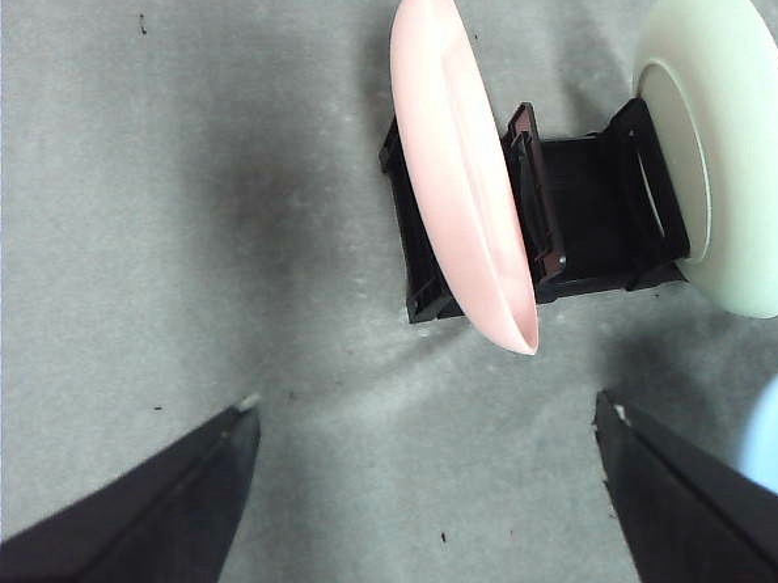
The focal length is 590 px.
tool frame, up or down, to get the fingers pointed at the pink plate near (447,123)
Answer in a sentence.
To aim directly at the pink plate near (447,123), the end effector must shift, in its own frame, up.

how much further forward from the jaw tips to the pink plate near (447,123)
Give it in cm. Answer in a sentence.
Depth-wise, along the approach, the pink plate near (447,123) lies in front of the fingers by 13.2 centimeters.

